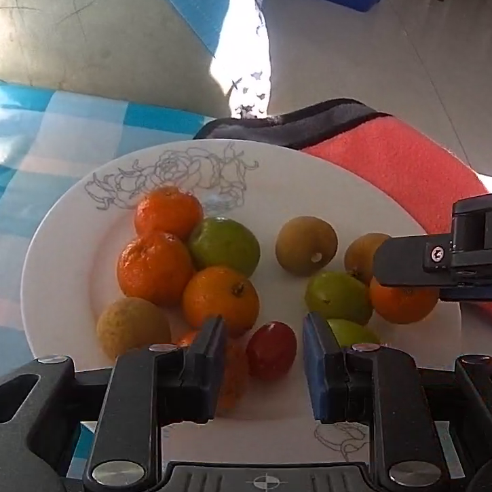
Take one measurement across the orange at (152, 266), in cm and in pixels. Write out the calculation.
Actual span ≈ 3.2 cm
Opposite edges: (119, 257), (192, 277)
Apparent span = √((192 − 119)² + (277 − 257)²) = 76 px
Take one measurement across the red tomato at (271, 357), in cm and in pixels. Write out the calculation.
Actual span ≈ 2.3 cm
Opposite edges: (271, 322), (271, 381)
Apparent span = 381 − 322 = 59 px
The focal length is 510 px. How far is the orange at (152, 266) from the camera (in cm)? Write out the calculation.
Depth = focal length × actual span / apparent span = 510 × 3.2 / 76 = 21.5 cm
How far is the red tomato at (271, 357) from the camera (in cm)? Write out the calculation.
Depth = focal length × actual span / apparent span = 510 × 2.3 / 59 = 19.9 cm
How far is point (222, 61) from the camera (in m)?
0.345
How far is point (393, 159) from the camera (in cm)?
30.0
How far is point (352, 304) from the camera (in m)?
0.211
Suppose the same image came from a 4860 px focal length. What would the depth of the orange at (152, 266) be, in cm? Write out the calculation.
Depth = focal length × actual span / apparent span = 4860 × 3.2 / 76 = 204.6 cm
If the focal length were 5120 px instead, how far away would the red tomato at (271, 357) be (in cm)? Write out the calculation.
Depth = focal length × actual span / apparent span = 5120 × 2.3 / 59 = 199.6 cm
